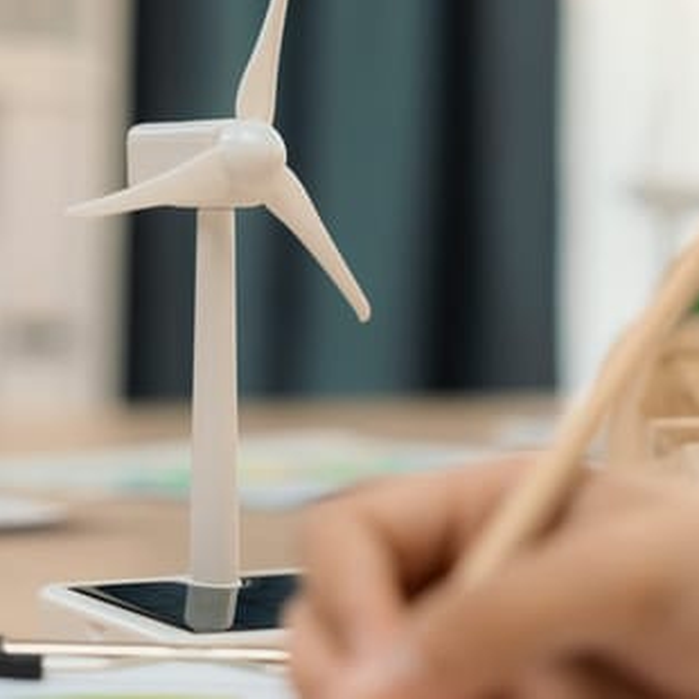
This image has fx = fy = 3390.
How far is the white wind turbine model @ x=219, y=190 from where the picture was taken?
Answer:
41.4 in
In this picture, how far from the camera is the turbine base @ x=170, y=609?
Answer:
40.8 in
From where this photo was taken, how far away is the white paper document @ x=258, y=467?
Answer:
60.5 in
